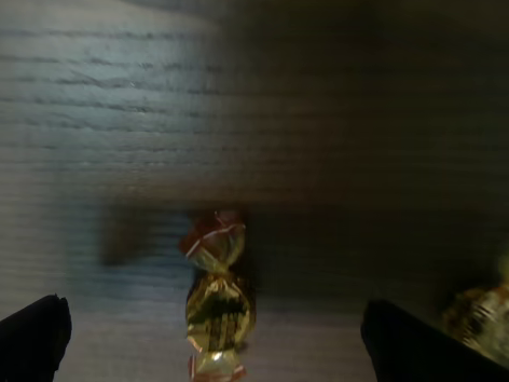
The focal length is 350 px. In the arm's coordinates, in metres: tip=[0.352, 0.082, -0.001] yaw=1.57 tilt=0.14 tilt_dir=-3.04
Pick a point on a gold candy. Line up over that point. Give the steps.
Gold candy: pixel (219, 290)
Where the gripper would land: (221, 299)
Gap right in the picture ~ 0.000 m
Gap up in the picture ~ 0.002 m
Picture right, in the arm's axes = (cos(yaw), sin(yaw)) = (cos(1.57), sin(1.57)) = (0.001, 1.000)
Picture up, in the arm's axes = (-sin(yaw), cos(yaw)) = (-1.000, 0.001)
Move = gap right * picture right + gap up * picture up = 0.000 * (0.001, 1.000) + 0.002 * (-1.000, 0.001) = (-0.002, 0.000) m
New position = tip + move = (0.352, 0.082) + (-0.002, 0.000) = (0.350, 0.082) m
Length of the move = sqrt((-0.002)**2 + 0.000**2) = 0.002 m
Lined up before moving (within 0.02 m)? 0.002 < 0.02, so yes
